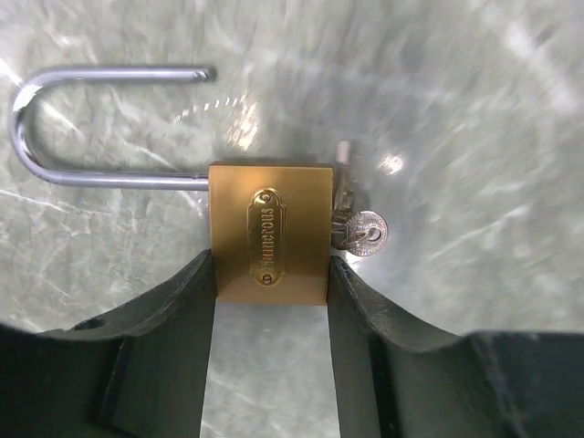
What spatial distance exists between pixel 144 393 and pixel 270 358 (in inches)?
4.44

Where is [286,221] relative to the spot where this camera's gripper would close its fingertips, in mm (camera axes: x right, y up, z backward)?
(4, 18, 16)

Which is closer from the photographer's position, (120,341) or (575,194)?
(120,341)

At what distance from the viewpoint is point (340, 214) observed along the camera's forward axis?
15.2 centimetres

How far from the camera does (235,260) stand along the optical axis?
137mm

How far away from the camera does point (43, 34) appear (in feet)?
0.447

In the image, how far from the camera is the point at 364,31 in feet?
0.449

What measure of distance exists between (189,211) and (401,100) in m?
0.100

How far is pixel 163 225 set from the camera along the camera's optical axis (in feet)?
0.514

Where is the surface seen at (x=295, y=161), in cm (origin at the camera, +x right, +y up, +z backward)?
(0.2, 2.5, -15.0)

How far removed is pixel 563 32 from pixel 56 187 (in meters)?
0.215

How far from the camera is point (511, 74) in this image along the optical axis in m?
0.141

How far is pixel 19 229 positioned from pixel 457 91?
0.643 ft

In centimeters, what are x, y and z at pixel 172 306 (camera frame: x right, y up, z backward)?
(-3.0, -2.1, -9.0)

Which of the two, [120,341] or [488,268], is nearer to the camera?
[120,341]

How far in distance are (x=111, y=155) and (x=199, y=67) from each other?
0.170 feet

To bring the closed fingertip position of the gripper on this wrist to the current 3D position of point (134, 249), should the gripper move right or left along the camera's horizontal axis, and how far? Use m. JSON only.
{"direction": "left", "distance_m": 0.064}

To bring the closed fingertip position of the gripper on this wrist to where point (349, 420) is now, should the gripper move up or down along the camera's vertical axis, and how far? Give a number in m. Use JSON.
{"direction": "down", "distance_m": 0.032}

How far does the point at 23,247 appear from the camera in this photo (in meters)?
0.159

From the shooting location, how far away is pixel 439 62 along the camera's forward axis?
0.140 m

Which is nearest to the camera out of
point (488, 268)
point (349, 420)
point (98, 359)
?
point (98, 359)

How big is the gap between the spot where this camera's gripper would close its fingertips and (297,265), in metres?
0.015

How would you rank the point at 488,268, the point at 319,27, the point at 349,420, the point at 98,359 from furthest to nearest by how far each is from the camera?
the point at 488,268, the point at 319,27, the point at 349,420, the point at 98,359

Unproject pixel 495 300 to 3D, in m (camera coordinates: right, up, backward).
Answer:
(0.097, -0.037, -0.167)

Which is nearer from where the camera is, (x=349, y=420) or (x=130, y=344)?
(x=130, y=344)

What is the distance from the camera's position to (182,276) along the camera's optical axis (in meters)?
0.114

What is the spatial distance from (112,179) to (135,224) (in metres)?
0.021
